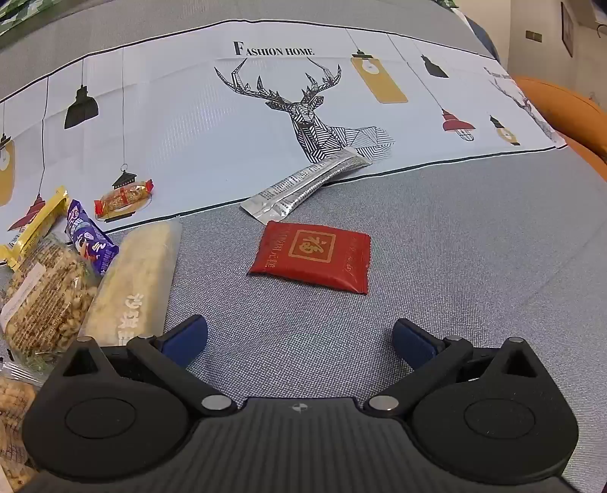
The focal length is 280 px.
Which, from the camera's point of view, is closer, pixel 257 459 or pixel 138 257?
pixel 257 459

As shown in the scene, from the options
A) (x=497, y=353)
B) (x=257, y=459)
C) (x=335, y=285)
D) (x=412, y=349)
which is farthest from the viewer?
(x=335, y=285)

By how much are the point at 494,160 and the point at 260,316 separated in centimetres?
40.7

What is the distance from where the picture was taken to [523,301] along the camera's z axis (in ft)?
0.518

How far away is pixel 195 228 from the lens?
0.705 ft

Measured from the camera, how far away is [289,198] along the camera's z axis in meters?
0.243

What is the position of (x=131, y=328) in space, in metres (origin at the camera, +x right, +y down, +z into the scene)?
(-0.081, 0.036, 0.115)

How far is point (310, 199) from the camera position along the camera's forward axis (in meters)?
0.249

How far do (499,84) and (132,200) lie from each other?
2.557 ft

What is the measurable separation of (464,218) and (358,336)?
0.172m

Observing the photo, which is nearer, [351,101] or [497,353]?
[497,353]

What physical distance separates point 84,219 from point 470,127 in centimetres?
53.9

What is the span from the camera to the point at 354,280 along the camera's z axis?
0.166m

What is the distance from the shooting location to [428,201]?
25.1cm

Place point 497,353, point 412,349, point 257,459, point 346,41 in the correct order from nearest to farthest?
point 257,459 < point 497,353 < point 412,349 < point 346,41

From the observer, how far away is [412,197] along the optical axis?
0.837ft

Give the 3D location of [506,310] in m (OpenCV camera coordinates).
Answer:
(0.138, 0.038, 0.151)

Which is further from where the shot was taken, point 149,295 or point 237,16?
point 237,16

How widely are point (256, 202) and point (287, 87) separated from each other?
19.9cm

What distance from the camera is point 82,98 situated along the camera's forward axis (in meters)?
0.258

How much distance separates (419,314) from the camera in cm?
14.9

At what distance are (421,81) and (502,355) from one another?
1.620 feet

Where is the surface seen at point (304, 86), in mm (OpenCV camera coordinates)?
(3, -226, 337)
